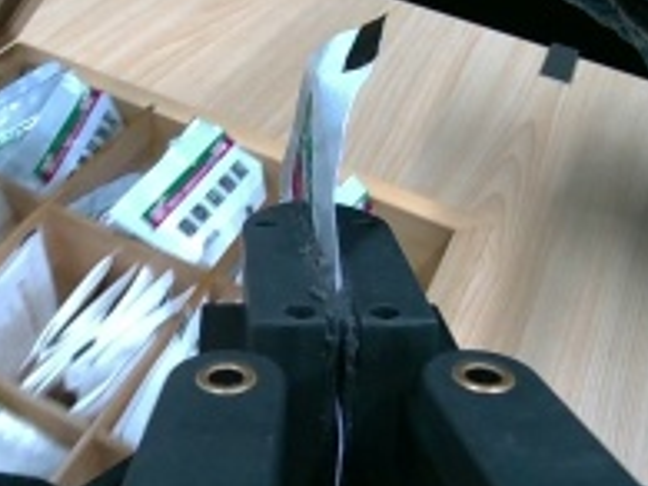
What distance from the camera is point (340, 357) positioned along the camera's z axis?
8.9cm

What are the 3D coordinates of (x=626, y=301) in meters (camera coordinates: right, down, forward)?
(0.151, 0.030, 0.376)

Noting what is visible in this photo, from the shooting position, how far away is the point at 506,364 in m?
0.08

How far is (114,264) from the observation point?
26.0 centimetres

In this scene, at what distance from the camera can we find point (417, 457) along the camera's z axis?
0.08 metres

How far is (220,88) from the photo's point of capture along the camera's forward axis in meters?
0.45

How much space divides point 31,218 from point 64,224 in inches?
0.47

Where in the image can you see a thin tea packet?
[327, 111]

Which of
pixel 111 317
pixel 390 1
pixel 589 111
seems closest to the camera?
pixel 111 317

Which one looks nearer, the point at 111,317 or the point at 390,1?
the point at 111,317

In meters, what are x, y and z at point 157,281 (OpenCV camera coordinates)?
(-0.057, 0.013, 0.243)

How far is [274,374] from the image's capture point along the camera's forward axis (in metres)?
0.08

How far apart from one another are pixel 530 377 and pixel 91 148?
251mm

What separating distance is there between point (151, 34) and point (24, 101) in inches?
7.98

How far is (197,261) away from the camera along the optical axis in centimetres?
26.5

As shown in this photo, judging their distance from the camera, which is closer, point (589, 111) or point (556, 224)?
point (556, 224)

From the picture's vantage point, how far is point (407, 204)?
0.943 feet
